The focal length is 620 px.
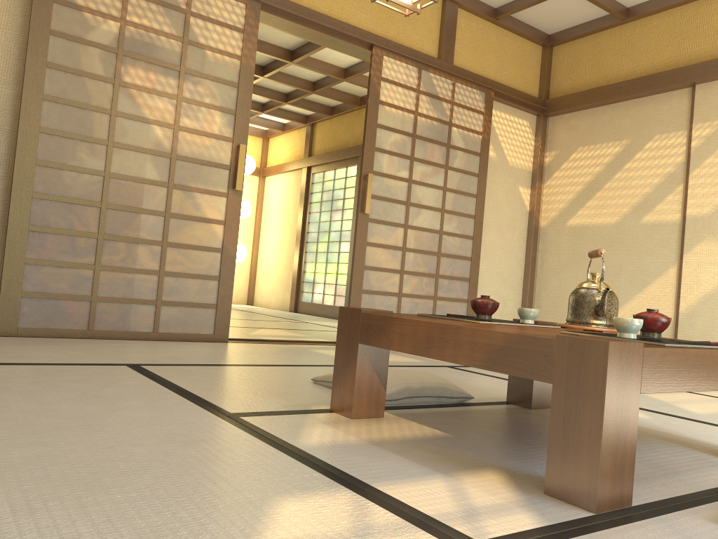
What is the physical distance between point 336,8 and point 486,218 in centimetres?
220

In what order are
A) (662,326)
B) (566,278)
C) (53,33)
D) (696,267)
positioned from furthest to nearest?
(566,278), (696,267), (53,33), (662,326)

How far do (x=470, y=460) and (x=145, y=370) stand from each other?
5.03 feet

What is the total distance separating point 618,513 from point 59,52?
352cm

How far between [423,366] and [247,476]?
2431 millimetres

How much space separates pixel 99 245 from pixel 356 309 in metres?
2.19

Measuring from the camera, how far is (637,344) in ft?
4.35

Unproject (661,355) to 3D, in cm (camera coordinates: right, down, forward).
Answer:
(67, 19, 138)

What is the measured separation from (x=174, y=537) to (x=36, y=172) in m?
2.99

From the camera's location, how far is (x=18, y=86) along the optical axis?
11.2 ft

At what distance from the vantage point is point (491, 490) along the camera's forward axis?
4.43 ft

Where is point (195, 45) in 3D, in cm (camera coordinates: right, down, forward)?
(-102, -139, 388)

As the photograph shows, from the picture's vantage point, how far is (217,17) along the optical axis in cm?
396

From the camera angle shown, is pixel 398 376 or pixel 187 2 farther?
pixel 187 2

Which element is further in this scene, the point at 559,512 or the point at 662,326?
the point at 662,326

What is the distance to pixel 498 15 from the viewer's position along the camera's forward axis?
5428 millimetres

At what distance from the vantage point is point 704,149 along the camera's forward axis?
469 cm

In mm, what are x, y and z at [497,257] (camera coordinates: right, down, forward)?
(1261, -105, 5661)

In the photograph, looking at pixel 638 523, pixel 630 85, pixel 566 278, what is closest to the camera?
pixel 638 523

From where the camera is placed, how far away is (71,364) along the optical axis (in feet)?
8.37

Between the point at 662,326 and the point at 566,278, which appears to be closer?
the point at 662,326

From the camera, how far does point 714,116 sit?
465 cm

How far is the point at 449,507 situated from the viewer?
1219 mm
